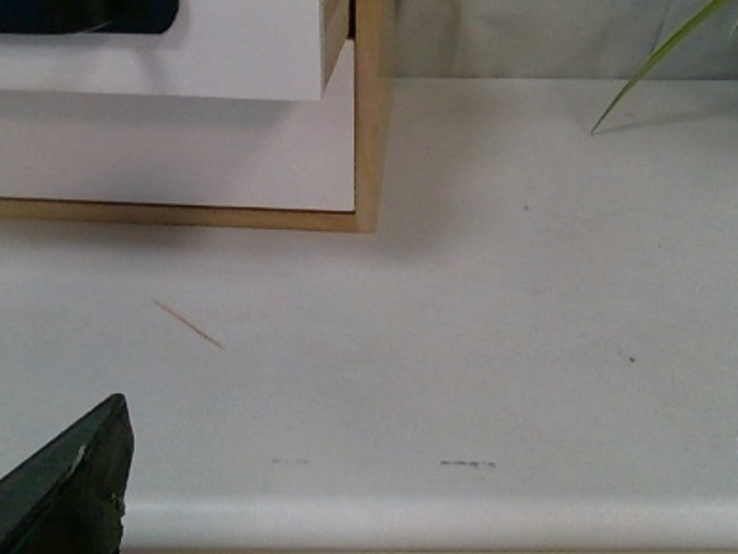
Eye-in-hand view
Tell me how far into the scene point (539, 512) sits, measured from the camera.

10.8 inches

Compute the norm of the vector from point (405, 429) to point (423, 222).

6.8 inches

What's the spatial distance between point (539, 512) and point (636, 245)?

8.3 inches

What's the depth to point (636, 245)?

17.0 inches

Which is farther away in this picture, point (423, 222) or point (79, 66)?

point (423, 222)

